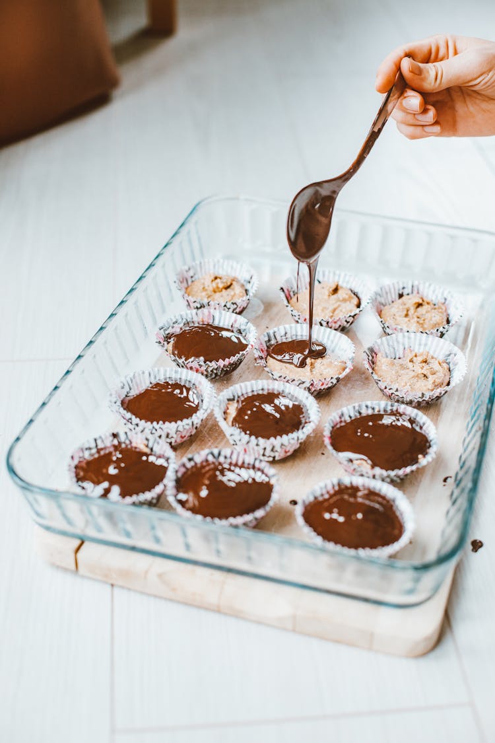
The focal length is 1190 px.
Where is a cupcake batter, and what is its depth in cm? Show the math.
Location: (412, 372)
Edges: (373, 368), (449, 374)
Apparent span = √((449 − 373)² + (374 − 368)²) = 76 px
True span ≈ 5.0 cm
Depth = focal length × true span ÷ apparent span = 1190 × 5.0 ÷ 76 = 78.3 cm
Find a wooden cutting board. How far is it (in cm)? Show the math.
Location: (256, 596)
Edges: (39, 551), (437, 635)
Apparent span = √((437 − 39)² + (635 − 551)²) = 407 px
True span ≈ 22.2 cm
Depth = focal length × true span ÷ apparent span = 1190 × 22.2 ÷ 407 = 64.9 cm
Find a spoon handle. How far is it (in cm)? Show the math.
Location: (379, 121)
Edges: (350, 177), (401, 72)
Apparent span = √((401 − 350)² + (177 − 72)²) = 117 px
True span ≈ 7.4 cm
Depth = focal length × true span ÷ apparent span = 1190 × 7.4 ÷ 117 = 75.3 cm
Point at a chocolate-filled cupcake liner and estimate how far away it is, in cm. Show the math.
Location: (369, 485)
Edges: (298, 504), (414, 523)
Apparent span = √((414 − 298)² + (523 − 504)²) = 118 px
True span ≈ 6.6 cm
Depth = focal length × true span ÷ apparent span = 1190 × 6.6 ÷ 118 = 66.6 cm
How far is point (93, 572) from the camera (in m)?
0.67
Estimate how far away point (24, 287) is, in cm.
93.9
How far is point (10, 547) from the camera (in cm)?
70.0
